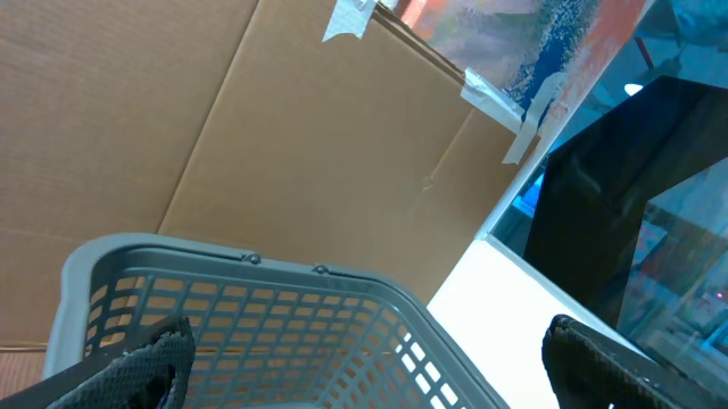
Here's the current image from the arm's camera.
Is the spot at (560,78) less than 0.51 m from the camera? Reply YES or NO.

NO

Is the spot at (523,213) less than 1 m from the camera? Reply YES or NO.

YES

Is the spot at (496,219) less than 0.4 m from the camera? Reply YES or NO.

NO

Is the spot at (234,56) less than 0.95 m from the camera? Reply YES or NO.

YES

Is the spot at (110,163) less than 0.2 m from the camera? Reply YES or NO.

NO

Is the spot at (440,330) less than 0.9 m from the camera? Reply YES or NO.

YES

